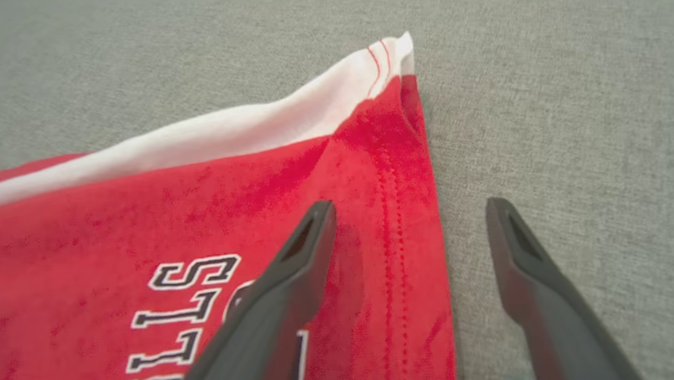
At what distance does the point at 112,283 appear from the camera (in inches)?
5.05

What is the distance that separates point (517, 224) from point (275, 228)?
74mm

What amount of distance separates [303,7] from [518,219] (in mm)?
187

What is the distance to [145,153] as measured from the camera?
0.14 meters

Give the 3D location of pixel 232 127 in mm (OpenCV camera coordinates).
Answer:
(-36, -22, 140)

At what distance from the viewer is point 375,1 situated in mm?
211

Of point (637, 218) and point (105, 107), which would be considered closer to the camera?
point (637, 218)

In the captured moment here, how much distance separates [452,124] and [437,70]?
3.4 centimetres

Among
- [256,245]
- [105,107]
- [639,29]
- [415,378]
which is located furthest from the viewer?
[105,107]

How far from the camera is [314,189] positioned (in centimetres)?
12.7

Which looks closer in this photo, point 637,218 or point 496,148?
point 637,218

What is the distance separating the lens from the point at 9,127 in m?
0.23

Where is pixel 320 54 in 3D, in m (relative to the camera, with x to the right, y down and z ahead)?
(-0.008, -0.067, 0.188)

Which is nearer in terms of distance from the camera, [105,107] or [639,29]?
[639,29]

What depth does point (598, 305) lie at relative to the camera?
9.7 cm

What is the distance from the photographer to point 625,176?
0.371 ft

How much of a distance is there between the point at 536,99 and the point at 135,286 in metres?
0.15

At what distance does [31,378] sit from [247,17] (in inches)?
7.54

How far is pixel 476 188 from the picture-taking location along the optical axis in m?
0.12

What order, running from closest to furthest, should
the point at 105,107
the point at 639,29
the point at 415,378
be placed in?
the point at 415,378
the point at 639,29
the point at 105,107

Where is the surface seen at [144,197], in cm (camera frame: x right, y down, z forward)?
(-6.3, 0.2, 13.7)

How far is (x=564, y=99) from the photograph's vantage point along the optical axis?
0.14m

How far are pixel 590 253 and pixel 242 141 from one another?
0.397 ft
